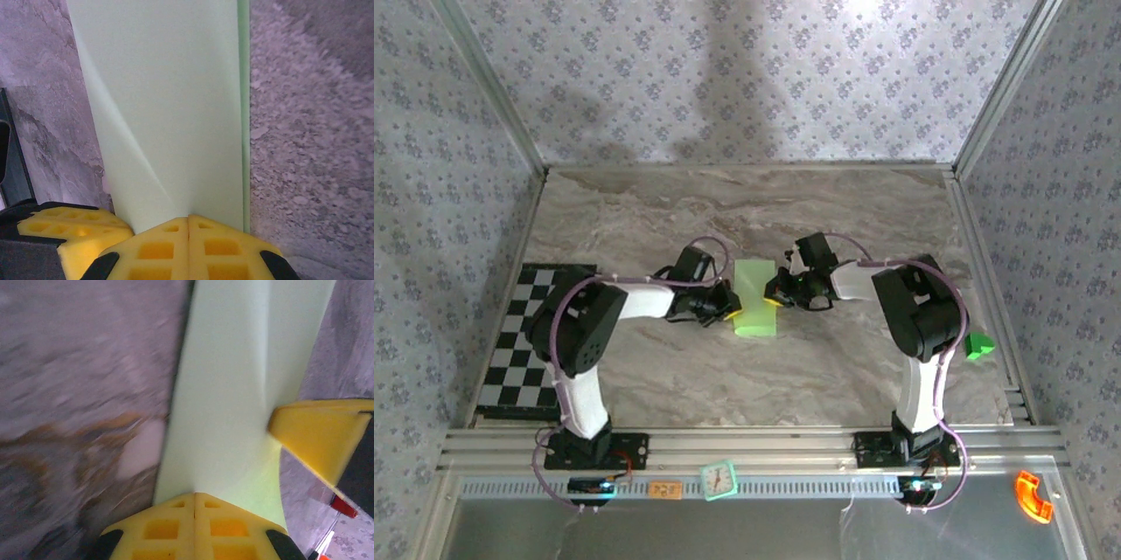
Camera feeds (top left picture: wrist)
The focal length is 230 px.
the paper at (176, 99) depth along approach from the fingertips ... 1.0 cm.
